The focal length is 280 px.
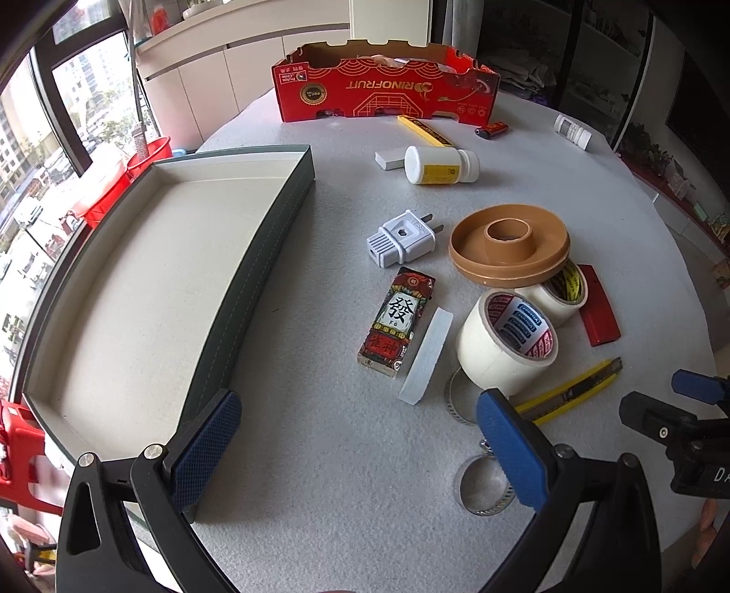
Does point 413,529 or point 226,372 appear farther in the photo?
point 226,372

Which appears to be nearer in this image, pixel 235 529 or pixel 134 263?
pixel 235 529

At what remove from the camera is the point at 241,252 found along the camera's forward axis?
0.19 m

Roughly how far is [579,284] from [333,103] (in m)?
0.34

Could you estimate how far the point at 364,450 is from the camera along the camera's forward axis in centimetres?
13.3

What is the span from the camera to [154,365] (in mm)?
150

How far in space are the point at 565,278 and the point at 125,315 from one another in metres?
0.34

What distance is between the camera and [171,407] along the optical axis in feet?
0.45

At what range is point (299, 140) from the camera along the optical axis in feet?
0.92

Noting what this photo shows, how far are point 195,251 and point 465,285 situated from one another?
0.20m

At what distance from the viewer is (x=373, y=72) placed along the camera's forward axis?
24.7 centimetres

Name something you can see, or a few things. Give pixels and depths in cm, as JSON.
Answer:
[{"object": "shallow green-walled box", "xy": [269, 256], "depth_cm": 18.1}, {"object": "brown spool disc", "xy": [509, 249], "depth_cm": 14.9}, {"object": "white bar", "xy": [427, 356], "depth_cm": 13.4}, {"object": "grey block", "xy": [390, 160], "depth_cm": 23.5}, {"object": "yellow stick", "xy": [424, 130], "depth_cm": 27.3}, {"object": "yellow label", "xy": [440, 167], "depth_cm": 20.4}]

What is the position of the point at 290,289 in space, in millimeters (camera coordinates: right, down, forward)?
(-44, -14, 180)

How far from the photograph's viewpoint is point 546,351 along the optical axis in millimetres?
123

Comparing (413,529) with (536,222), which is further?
(536,222)

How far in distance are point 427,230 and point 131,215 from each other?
31.1 cm

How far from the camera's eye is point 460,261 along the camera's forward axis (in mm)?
162

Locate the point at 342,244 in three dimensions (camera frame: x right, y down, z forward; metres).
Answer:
(-0.011, -0.049, 0.198)
